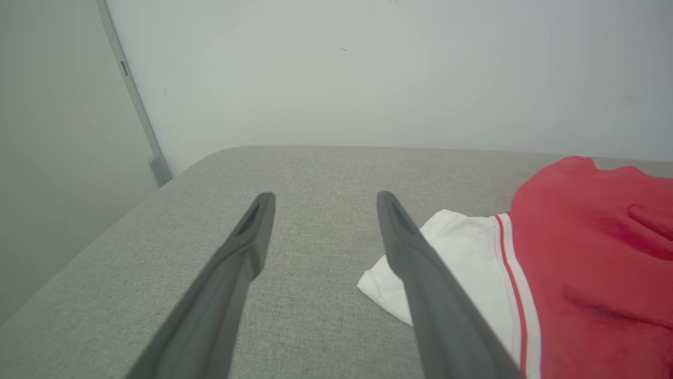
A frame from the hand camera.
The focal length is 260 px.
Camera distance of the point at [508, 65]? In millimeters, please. 554 millimeters
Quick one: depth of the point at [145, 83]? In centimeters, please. 72.8 centimeters
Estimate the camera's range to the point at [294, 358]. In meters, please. 0.189 meters
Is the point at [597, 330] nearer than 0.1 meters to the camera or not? nope
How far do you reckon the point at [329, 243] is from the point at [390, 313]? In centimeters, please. 9.3 centimeters
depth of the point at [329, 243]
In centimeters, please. 27.4 centimeters
